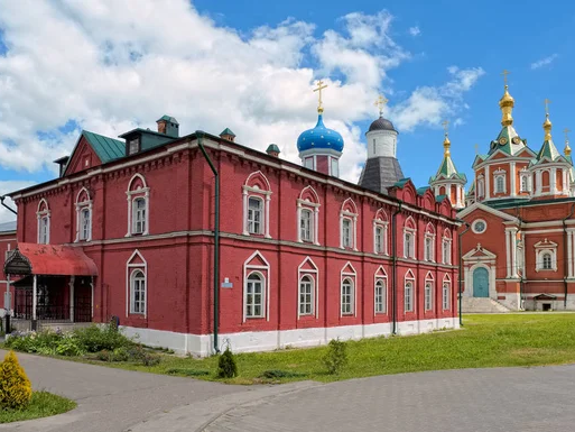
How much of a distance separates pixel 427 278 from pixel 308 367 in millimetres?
16224

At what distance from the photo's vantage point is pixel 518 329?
87.6ft

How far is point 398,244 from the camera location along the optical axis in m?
26.1

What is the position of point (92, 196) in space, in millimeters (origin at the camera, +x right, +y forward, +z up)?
(-7195, 20526, 702)

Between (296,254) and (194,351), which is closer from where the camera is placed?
(194,351)

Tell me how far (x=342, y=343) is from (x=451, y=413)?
4.56 meters

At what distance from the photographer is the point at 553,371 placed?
42.4 feet

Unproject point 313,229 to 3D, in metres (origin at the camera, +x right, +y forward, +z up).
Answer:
(0.94, 20.44, -0.49)

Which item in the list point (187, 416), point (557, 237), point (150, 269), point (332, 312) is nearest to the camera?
point (187, 416)

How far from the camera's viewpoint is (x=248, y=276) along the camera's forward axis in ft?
57.5

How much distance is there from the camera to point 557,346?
18938 millimetres

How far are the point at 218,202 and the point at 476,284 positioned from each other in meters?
40.9

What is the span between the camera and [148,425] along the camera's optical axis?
775 cm

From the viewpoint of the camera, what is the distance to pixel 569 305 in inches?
1943

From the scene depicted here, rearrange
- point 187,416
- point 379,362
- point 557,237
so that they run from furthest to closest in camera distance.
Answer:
point 557,237
point 379,362
point 187,416

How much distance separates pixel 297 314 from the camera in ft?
63.2

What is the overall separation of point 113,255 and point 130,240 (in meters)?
1.28

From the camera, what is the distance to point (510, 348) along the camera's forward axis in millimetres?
18475

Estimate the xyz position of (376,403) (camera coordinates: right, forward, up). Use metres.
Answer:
(1.47, 9.27, -3.11)

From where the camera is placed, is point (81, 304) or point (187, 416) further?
point (81, 304)

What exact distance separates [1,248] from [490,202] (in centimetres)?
4376

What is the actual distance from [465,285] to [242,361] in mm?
41226
